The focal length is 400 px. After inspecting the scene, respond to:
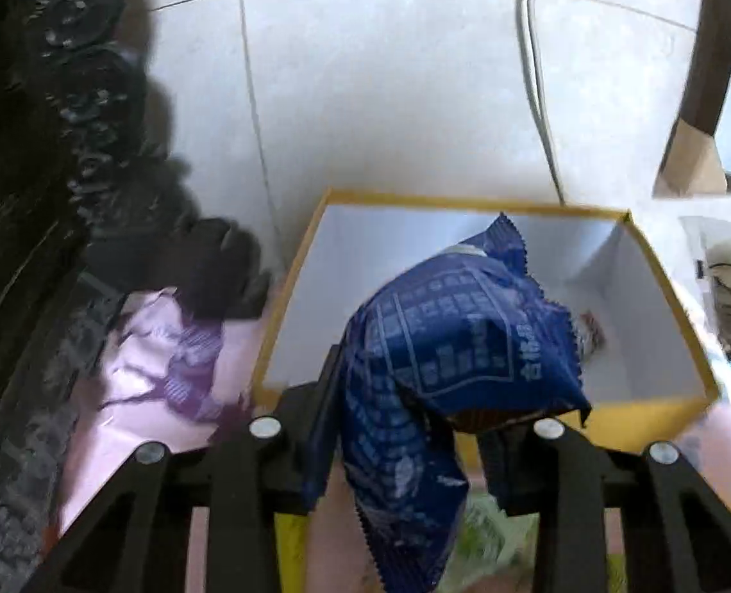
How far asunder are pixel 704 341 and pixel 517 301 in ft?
1.538

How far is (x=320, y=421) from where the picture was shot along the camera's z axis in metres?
0.085

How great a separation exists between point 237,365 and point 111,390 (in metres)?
0.157

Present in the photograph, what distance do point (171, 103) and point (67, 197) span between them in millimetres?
149

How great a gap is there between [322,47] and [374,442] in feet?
1.109

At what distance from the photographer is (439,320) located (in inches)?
3.07

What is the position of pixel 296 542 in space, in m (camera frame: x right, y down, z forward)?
(-0.056, 0.186, 0.253)

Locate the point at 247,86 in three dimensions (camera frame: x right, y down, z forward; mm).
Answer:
(-118, -197, 328)

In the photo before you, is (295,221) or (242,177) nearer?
(242,177)

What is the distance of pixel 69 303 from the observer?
322 mm

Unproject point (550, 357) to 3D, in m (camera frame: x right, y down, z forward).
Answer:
(0.036, 0.013, 0.071)

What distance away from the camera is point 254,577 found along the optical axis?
46 mm

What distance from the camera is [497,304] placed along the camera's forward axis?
7.7 cm

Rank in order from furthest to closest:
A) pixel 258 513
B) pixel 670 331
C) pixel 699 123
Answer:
pixel 699 123, pixel 670 331, pixel 258 513

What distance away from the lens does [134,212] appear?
333 millimetres

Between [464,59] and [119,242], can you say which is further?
[119,242]

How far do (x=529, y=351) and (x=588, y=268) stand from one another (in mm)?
400

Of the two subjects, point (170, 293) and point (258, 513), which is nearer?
point (258, 513)

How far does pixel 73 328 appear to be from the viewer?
0.315 meters

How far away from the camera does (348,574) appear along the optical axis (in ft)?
0.810

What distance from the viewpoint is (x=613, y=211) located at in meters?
0.341

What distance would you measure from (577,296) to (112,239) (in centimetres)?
52.6

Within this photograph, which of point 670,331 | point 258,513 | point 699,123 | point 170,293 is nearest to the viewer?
point 258,513
